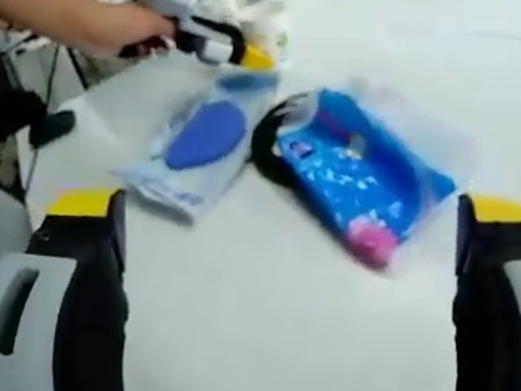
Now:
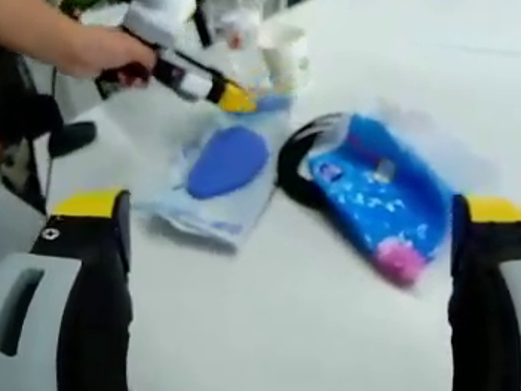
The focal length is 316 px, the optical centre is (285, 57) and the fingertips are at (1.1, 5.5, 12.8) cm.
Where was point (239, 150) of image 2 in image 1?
[221, 124]
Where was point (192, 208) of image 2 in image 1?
[162, 177]
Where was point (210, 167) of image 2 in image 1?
[192, 138]
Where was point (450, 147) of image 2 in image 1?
[425, 124]
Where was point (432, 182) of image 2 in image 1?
[406, 158]
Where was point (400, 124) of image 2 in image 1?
[370, 99]
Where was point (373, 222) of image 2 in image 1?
[343, 200]
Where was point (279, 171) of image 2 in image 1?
[253, 147]
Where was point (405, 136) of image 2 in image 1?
[377, 111]
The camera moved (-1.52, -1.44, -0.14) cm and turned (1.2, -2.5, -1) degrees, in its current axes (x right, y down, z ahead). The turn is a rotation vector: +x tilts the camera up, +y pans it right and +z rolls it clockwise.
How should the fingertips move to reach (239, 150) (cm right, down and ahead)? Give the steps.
In image 1: (221, 124)
Lens distortion: too large to triangulate
Estimated depth ≈ 32.1 cm
Right of the camera ≈ -4.8 cm
Down from the camera ≈ 9.9 cm
Offset = (right, down, depth) − fingertips = (-4.8, 9.9, 32.1) − (1.1, 5.5, 12.8) = (-5.9, 4.4, 19.3) cm
Would the fingertips close on that exact spot? no
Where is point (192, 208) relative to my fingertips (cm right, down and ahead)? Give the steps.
In image 1: (162, 177)
Lens distortion: too large to triangulate
Estimated depth ≈ 24.5 cm
Right of the camera ≈ -8.2 cm
Down from the camera ≈ 13.3 cm
Offset = (right, down, depth) − fingertips = (-8.2, 13.3, 24.5) − (1.1, 5.5, 12.8) = (-9.3, 7.8, 11.7) cm
Would the fingertips close on that exact spot? no
